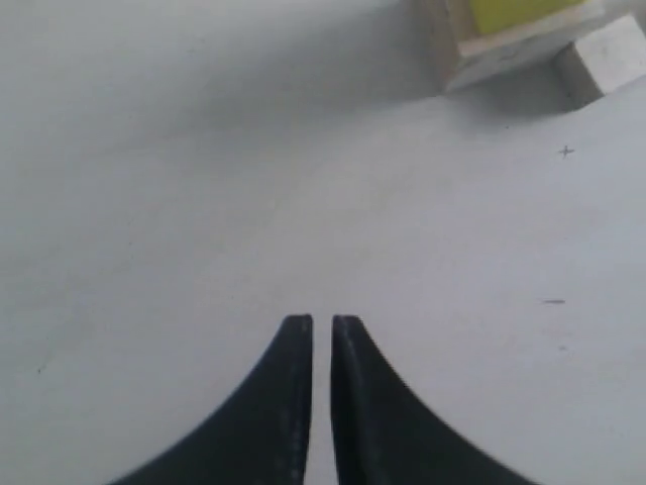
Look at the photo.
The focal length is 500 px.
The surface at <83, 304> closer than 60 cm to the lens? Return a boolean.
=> True
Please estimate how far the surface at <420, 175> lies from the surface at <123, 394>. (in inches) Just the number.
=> 10.7
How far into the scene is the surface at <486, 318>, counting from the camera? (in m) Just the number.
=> 0.348
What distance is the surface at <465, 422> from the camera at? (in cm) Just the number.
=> 34.9
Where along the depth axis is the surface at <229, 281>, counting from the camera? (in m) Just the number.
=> 0.368
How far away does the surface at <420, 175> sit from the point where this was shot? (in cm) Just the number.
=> 35.5
